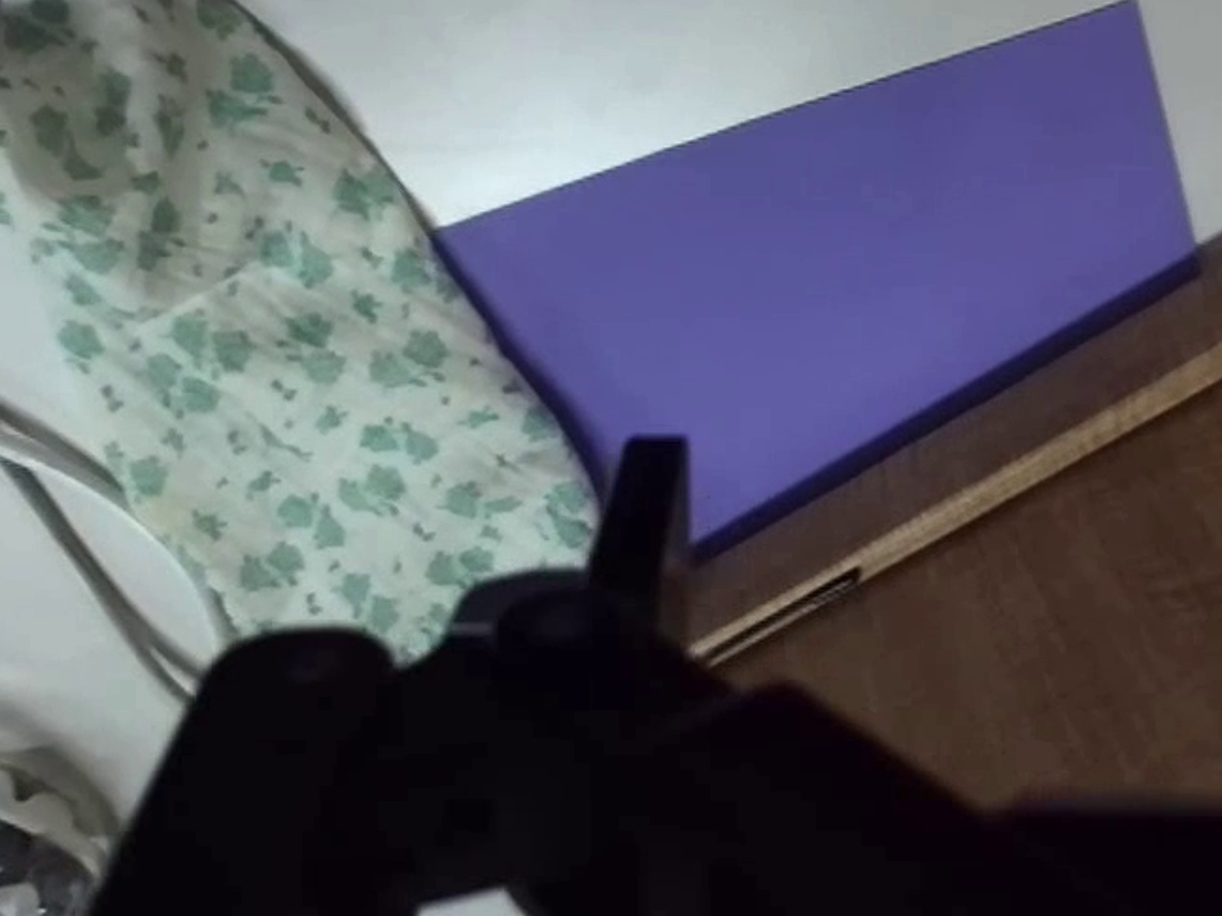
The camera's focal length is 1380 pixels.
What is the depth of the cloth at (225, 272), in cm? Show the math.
True size ~ 13.5 cm
Endpoints: (77, 371), (385, 168)
Size in the image = sqrt((385 - 77)**2 + (371 - 168)**2) = 369 px
Distance = focal length * true size / size in the image = 1380 * 13.5 / 369 = 50.5 cm
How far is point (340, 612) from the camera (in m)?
0.55
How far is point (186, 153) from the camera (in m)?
0.44
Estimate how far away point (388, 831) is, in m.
0.11
